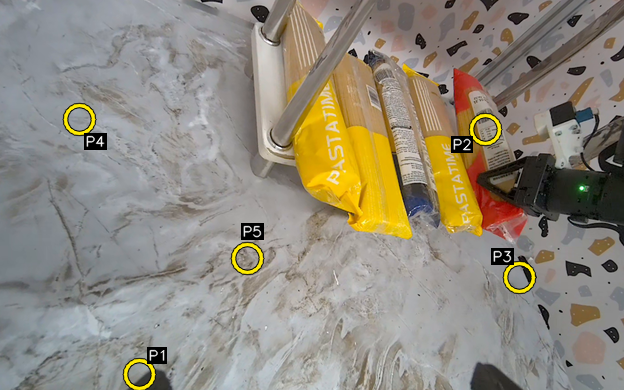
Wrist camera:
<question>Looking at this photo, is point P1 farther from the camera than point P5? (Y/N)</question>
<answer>N.</answer>
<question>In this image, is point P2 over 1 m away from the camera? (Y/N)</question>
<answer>N.</answer>
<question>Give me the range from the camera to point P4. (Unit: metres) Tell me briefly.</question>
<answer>Around 0.320 m.</answer>
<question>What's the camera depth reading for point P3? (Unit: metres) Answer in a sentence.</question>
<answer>It's roughly 0.605 m from the lens.</answer>
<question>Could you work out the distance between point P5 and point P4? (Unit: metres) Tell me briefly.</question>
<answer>Somewhere around 0.212 m.</answer>
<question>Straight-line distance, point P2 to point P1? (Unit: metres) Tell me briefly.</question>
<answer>roughly 0.552 m</answer>
